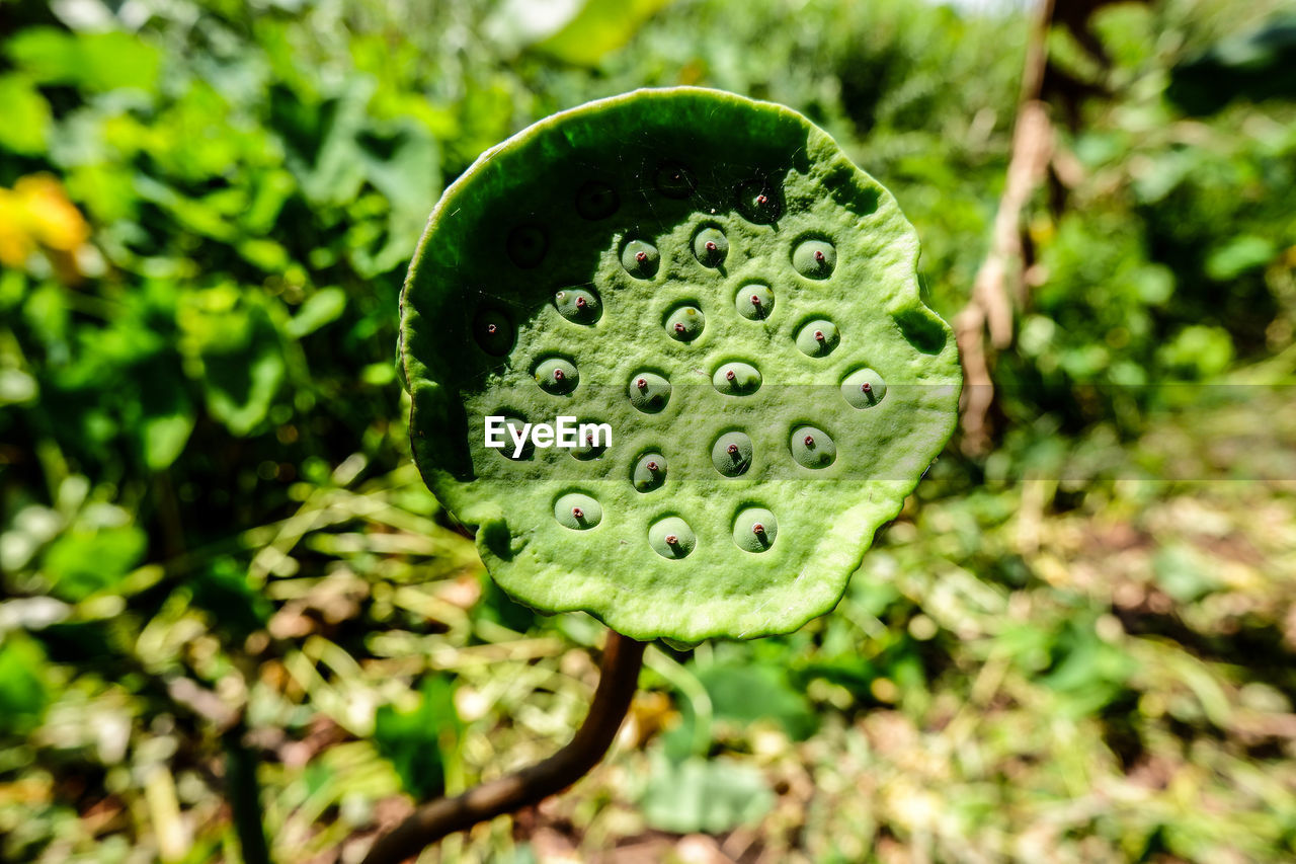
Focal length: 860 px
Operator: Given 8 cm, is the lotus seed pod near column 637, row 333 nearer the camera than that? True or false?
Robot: false
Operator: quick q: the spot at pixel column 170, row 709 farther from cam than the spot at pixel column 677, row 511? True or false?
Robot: true
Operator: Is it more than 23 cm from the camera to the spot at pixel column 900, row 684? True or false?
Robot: true
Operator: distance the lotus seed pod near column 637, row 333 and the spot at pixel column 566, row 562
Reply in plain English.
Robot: Looks like 4.5 cm.
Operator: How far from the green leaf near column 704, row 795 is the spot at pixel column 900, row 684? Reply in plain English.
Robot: It's about 12.9 cm.
